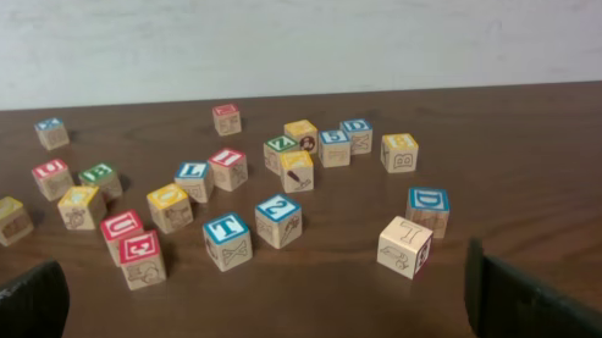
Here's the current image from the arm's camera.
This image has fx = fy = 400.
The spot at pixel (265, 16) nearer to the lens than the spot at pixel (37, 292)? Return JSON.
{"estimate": false}
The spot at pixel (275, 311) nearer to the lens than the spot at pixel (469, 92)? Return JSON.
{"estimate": true}
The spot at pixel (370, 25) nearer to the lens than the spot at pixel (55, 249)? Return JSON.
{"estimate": false}
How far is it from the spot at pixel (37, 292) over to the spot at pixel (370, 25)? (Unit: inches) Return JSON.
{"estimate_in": 22.2}
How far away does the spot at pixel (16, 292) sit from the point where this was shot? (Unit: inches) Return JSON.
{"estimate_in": 2.9}
